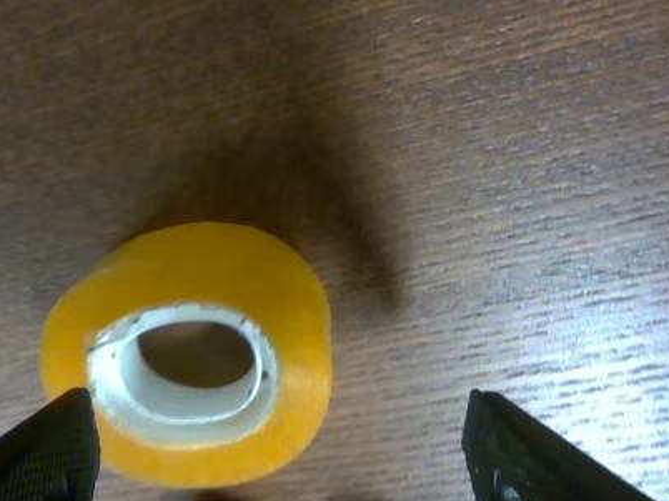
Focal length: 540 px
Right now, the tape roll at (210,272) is 3 cm from the gripper tips.
